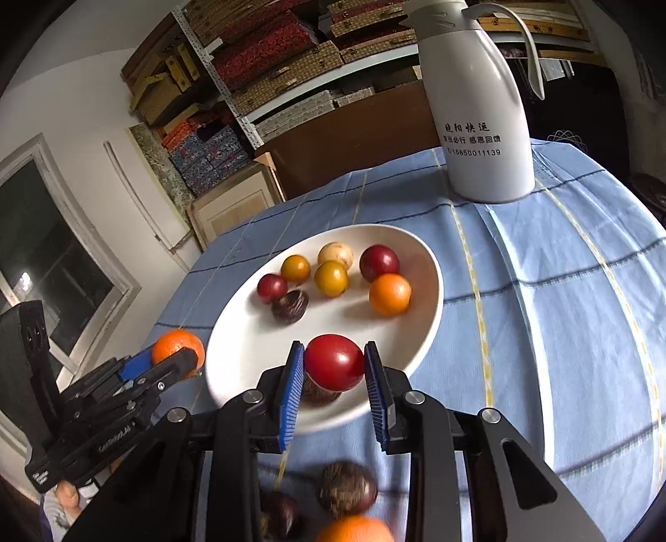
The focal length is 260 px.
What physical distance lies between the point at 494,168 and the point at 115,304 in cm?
156.3

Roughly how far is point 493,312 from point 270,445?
0.654ft

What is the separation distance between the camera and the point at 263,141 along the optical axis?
1.098m

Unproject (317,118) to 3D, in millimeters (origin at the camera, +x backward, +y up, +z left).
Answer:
(-957, 728, 75)

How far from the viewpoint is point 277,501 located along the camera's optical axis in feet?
0.423

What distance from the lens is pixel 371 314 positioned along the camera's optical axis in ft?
0.786

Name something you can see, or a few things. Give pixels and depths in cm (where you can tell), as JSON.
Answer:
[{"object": "orange fruit", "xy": [354, 530]}, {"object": "red tomato", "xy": [334, 362], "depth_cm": 11.5}]

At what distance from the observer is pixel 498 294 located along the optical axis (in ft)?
0.646

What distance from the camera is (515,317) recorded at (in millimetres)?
173

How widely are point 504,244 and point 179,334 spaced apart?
1.036 ft

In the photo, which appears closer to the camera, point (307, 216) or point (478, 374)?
point (478, 374)

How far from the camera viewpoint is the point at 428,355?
0.629ft

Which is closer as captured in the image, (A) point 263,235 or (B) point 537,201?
(B) point 537,201

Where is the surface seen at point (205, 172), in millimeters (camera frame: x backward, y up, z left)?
(-1286, 662, 771)

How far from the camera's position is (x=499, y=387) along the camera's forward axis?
0.144 meters

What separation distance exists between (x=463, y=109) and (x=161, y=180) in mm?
1598

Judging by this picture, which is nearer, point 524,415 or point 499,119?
point 524,415

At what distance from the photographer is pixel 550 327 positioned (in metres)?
0.150
